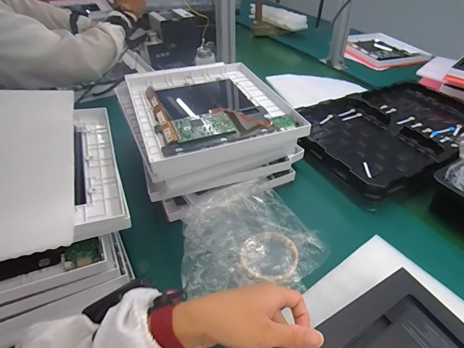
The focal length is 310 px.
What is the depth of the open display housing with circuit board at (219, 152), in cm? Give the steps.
Edge pixels: (149, 164), (309, 122)
True size ≈ 31.4 cm
Size in the image = √((309 - 149)² + (164 - 122)²) = 165 px
Distance = focal length × true size / size in the image = 310 × 31.4 / 165 = 59.0 cm
